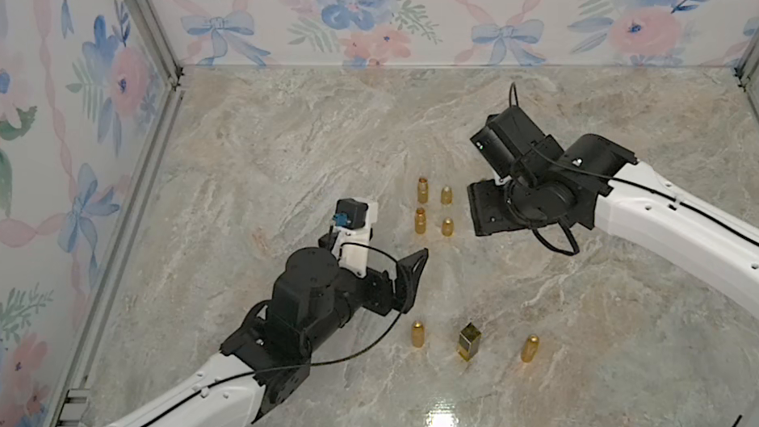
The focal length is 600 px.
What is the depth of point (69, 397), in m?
0.854
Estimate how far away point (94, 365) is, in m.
0.876
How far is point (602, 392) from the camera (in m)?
0.843
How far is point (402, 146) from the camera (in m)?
1.114
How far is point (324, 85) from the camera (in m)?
1.211
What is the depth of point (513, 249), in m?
0.979
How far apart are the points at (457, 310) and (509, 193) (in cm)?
29.8
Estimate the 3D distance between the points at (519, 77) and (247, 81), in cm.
55.1
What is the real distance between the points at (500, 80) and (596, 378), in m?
0.594
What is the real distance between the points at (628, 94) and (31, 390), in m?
1.111
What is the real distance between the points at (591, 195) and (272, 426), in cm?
55.9
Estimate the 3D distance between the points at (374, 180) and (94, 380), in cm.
51.0
